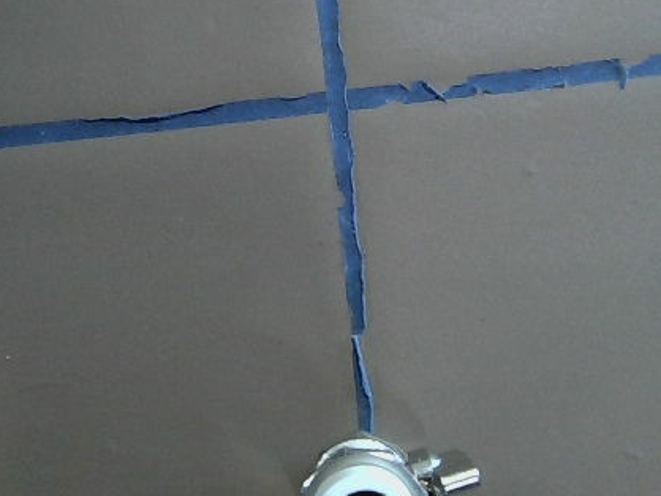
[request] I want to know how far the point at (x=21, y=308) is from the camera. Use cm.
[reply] 32.4 centimetres.
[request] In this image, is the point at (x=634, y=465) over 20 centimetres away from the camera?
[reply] Yep.
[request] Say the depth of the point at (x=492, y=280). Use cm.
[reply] I'd say 31.9 centimetres.
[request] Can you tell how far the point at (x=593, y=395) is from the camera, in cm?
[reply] Approximately 31.1 centimetres.
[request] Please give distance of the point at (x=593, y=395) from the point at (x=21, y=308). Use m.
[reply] Roughly 0.252 metres in a straight line.
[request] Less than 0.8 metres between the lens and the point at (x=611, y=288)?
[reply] Yep.
